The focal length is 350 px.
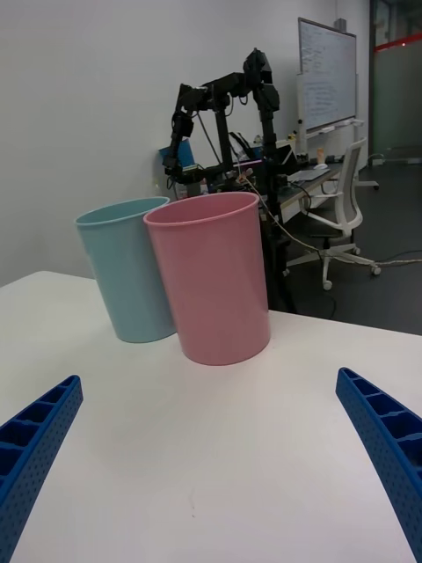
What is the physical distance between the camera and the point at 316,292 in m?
2.362

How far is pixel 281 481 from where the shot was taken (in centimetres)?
33.0

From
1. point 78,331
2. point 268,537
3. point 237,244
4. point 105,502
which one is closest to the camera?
point 268,537

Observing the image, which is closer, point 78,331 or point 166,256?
point 166,256

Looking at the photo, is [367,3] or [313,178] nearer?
[313,178]

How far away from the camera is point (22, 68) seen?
1454 millimetres

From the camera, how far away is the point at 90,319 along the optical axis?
2.375ft

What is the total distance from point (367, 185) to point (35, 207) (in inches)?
181.01

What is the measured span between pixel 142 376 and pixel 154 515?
0.220 meters

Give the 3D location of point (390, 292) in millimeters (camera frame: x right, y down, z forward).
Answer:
(1169, 54, 2195)

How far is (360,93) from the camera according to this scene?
5281 millimetres

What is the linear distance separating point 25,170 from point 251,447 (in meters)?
1.589

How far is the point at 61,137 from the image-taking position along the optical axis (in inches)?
64.12

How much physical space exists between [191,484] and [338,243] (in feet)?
9.322

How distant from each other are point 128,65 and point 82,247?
3.419 ft

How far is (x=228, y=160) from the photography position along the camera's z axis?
3.454 ft

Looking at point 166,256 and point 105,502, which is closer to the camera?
point 105,502

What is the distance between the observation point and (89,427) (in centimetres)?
43.9

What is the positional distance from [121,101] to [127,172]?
0.376 metres

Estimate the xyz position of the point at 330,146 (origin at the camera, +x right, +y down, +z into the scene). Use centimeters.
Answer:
(144.9, -164.0, 407.8)

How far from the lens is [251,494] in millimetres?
324

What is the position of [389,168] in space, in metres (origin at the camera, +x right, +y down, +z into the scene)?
(3.050, -1.954, 5.767)

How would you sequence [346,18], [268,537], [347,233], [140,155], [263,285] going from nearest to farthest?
1. [268,537]
2. [263,285]
3. [140,155]
4. [347,233]
5. [346,18]
